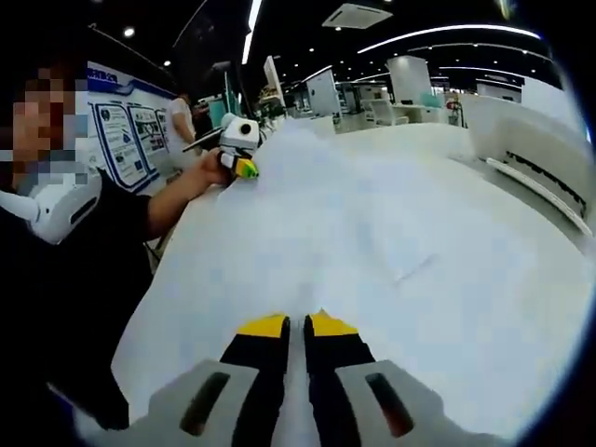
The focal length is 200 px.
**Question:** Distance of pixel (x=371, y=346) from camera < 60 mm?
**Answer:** no

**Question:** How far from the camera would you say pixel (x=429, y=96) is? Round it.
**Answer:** 107 in

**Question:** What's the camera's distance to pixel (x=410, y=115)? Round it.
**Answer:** 108 in

